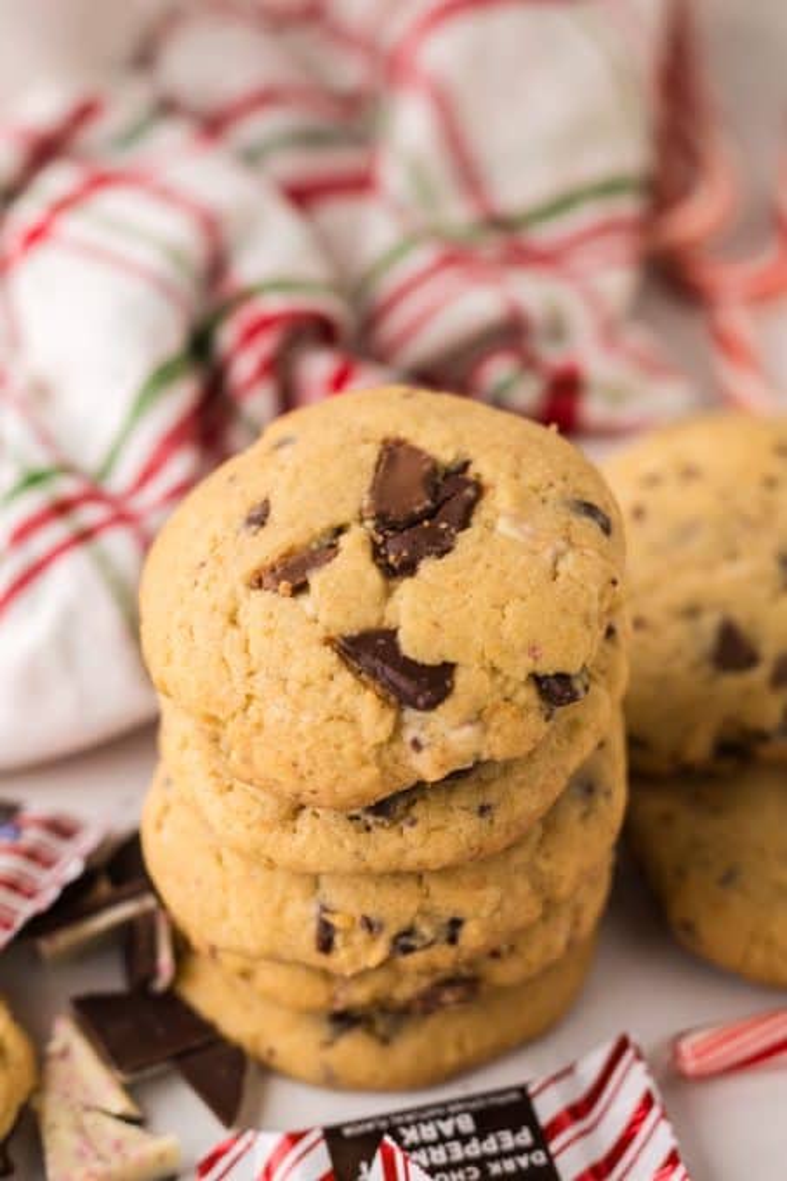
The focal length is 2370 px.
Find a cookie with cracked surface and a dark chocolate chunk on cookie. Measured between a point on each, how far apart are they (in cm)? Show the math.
Cookie with cracked surface: at (384, 593), depth: about 35.4 cm
Dark chocolate chunk on cookie: at (396, 669), depth: about 34.9 cm
Difference in the image plane: about 1.1 cm
Depth difference = 35.4 - 34.9 = 0.5 cm
Straight-line distance = sqrt(difference in the image plane^2 + depth difference^2) = sqrt(1.1^2 + 0.5^2) = 1.2 cm
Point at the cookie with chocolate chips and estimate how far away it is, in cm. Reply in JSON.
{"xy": [379, 900], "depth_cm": 36.9}
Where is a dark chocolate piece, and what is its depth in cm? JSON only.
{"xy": [141, 1029], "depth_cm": 39.7}
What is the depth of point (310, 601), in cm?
35.5
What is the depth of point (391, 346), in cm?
52.6
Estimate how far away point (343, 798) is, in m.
0.350
